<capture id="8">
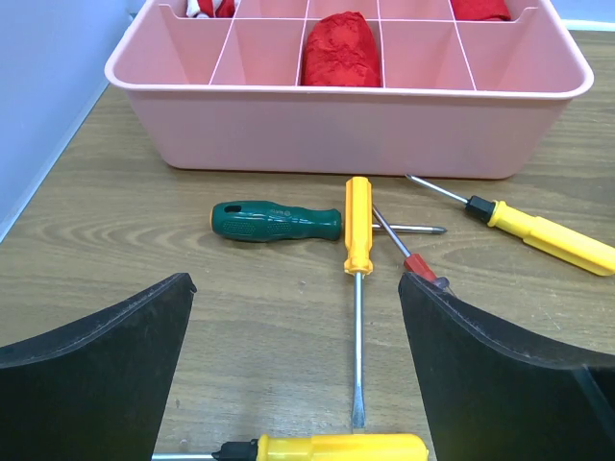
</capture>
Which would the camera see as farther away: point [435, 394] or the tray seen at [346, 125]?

For point [435, 394] versus the tray seen at [346, 125], the deeper object is the tray seen at [346, 125].

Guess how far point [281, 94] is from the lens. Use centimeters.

Point [281, 94] has a depth from the camera of 22.6 cm.

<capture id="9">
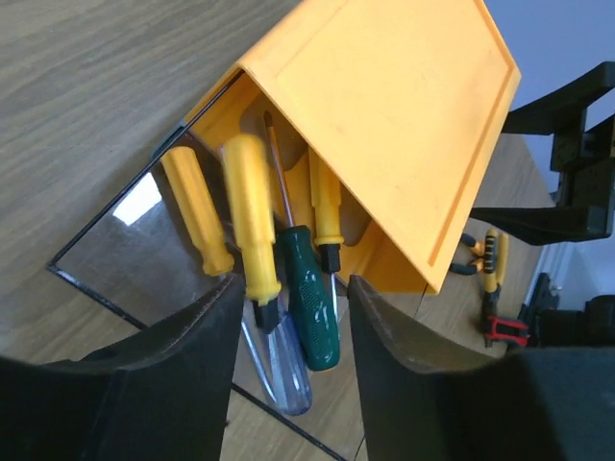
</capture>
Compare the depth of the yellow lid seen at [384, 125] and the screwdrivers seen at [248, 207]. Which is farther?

Between the yellow lid seen at [384, 125] and the screwdrivers seen at [248, 207], the greater distance from the camera belongs to the yellow lid.

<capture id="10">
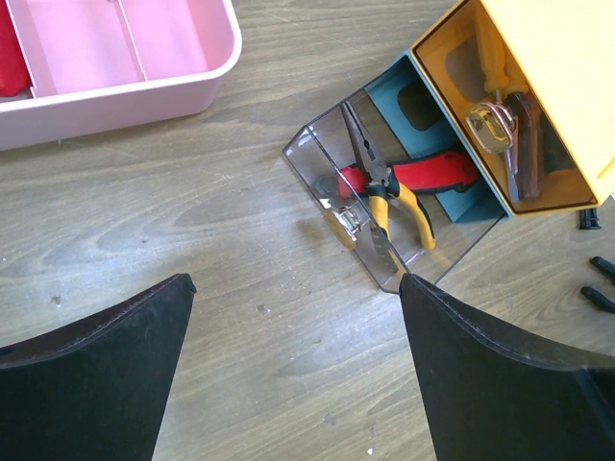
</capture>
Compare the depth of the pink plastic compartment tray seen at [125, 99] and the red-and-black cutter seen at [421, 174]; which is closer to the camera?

Of the red-and-black cutter seen at [421, 174] and the pink plastic compartment tray seen at [125, 99], the one nearer the lens is the pink plastic compartment tray.

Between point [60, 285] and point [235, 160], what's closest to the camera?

The nearer to the camera, of point [60, 285] and point [235, 160], is point [60, 285].

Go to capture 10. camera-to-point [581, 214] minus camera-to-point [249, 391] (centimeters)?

The additional distance from the camera to point [581, 214], beyond point [249, 391], is 14.0 cm.

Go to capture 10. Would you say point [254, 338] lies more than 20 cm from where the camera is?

yes

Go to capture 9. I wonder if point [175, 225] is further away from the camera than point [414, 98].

yes

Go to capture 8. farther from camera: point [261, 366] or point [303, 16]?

Of point [261, 366] and point [303, 16], the one farther from the camera is point [303, 16].

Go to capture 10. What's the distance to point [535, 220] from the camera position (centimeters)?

The distance from the camera to point [535, 220] comes out to 42.5 cm.

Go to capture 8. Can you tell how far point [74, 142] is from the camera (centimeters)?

From where the picture was taken, point [74, 142] is about 32.9 cm away.

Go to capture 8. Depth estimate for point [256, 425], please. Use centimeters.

From where the picture was taken, point [256, 425] is about 19.8 cm away.

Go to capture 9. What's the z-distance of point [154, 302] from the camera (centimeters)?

Point [154, 302] sits 26.1 cm from the camera.

